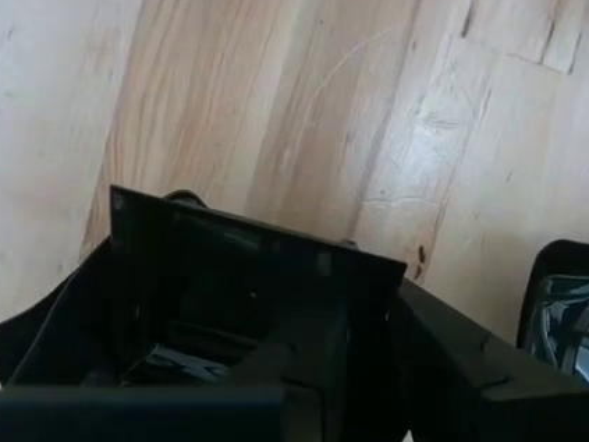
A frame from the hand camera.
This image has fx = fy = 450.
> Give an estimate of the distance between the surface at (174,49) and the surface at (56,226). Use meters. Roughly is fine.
0.06 m
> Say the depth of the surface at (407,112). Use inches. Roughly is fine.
5 in
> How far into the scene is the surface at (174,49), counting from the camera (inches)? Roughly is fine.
5 in
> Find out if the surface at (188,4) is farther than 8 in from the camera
no
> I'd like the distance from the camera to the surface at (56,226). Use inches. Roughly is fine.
6 in
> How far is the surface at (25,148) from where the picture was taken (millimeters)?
137 mm
